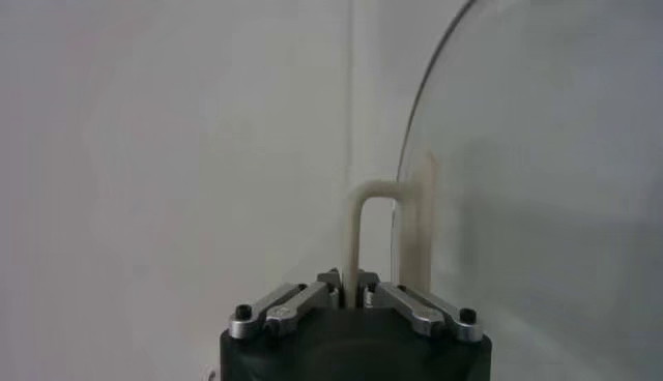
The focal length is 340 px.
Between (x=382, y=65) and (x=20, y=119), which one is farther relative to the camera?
(x=20, y=119)

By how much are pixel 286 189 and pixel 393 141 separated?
23.1 cm

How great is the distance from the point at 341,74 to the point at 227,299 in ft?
1.33

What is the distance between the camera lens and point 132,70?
0.49 m

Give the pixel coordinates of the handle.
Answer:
[353, 233]

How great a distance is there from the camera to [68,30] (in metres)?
0.47

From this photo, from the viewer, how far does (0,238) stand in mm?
489

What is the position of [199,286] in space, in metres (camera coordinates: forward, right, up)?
(0.540, -0.213, -0.150)

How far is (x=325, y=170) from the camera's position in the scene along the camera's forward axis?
0.56 m

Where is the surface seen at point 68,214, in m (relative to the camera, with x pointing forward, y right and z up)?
(0.499, -0.391, -0.034)

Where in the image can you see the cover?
[539,186]

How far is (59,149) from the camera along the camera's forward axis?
0.49m

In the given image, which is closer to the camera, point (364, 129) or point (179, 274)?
point (364, 129)

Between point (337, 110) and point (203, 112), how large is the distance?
0.21m

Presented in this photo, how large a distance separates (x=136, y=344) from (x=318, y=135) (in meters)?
0.44

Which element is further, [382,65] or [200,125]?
[200,125]

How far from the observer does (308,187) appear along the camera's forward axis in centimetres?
55.5

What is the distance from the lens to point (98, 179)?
501mm

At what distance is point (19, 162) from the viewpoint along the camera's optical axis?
48.3cm
